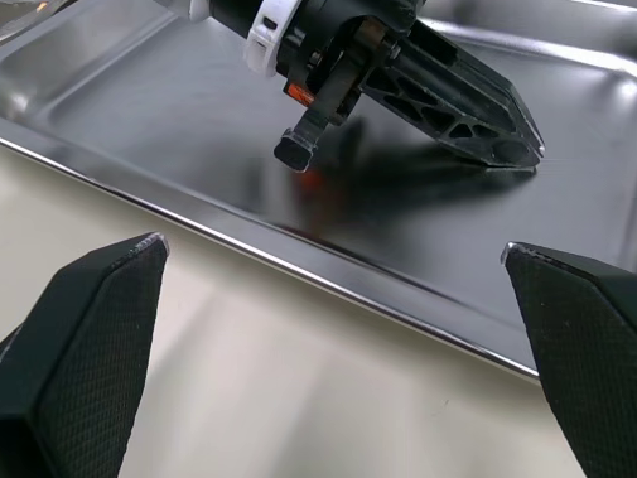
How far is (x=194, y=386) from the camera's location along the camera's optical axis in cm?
14.6

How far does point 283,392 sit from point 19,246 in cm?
11.5

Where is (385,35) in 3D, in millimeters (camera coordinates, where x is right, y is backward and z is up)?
(22, -160, 67)

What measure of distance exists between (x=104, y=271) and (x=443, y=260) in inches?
4.83

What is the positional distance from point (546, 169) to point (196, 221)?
13.8 centimetres

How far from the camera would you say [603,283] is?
74 millimetres

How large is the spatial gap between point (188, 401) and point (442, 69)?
0.139 metres

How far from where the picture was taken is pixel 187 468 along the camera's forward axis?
0.432 feet

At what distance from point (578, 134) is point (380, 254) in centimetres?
10.8

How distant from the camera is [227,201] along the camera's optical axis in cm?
19.1

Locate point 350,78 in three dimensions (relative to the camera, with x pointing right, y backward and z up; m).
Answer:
(0.011, -0.164, 0.054)

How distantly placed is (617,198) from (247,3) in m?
0.154

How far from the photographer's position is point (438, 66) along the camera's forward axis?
17.5 cm

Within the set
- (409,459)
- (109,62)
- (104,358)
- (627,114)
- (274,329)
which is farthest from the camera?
(109,62)

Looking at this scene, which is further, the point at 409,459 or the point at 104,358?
the point at 409,459

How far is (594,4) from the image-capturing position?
23.2 centimetres

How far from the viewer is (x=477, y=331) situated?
130mm

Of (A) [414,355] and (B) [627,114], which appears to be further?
(B) [627,114]

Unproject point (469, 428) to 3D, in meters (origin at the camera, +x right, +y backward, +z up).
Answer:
(0.041, -0.136, -0.051)

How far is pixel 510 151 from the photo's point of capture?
0.188m

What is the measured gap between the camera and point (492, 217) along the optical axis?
182mm

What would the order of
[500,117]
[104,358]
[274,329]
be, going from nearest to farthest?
[104,358] < [274,329] < [500,117]

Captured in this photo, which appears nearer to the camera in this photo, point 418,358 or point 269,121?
point 418,358
